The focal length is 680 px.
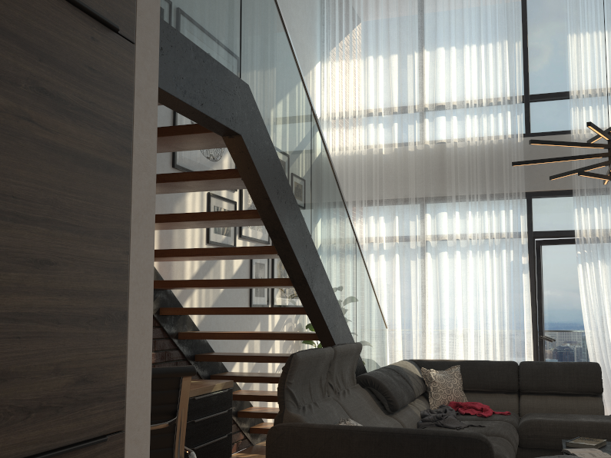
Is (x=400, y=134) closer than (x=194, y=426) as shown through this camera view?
No

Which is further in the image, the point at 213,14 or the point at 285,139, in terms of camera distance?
the point at 285,139

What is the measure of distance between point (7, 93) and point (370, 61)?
271 inches

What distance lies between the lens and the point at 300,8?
25.4ft

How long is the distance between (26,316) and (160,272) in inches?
123

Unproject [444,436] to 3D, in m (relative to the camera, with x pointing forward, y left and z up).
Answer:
(2.96, -0.61, -0.92)

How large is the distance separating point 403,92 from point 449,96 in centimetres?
57

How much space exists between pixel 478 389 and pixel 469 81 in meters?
3.63

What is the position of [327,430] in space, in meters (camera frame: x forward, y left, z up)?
(3.14, -0.10, -0.94)

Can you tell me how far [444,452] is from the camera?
9.63ft

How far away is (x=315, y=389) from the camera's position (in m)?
3.73

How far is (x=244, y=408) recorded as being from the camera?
590 centimetres

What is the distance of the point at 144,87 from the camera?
215cm

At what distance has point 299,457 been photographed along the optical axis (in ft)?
10.3

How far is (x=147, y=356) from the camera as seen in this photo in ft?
6.90

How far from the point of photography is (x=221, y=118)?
301 cm

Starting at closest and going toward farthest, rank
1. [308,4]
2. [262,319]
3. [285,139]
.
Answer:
1. [285,139]
2. [262,319]
3. [308,4]

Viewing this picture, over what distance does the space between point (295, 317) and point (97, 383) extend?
5386 millimetres

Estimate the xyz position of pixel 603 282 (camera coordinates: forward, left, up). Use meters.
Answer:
(6.86, -3.06, -0.55)

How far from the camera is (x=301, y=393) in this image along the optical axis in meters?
3.54

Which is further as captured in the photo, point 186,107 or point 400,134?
point 400,134

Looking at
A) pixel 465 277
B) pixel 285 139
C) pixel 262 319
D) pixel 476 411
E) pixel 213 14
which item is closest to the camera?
pixel 213 14

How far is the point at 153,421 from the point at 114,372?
0.63m
